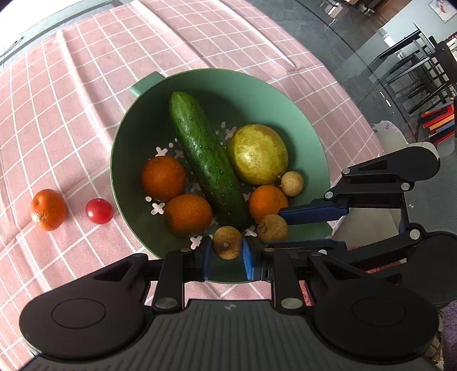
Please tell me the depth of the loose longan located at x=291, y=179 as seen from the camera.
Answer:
About 8.1 inches
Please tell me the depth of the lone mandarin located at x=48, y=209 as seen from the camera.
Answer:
About 5.8 inches
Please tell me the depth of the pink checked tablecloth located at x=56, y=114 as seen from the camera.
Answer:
About 7.7 inches
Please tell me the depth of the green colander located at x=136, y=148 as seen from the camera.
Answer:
About 6.8 inches
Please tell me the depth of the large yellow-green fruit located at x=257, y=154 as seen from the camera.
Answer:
About 7.8 inches
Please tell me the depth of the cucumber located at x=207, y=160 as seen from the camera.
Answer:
About 7.5 inches
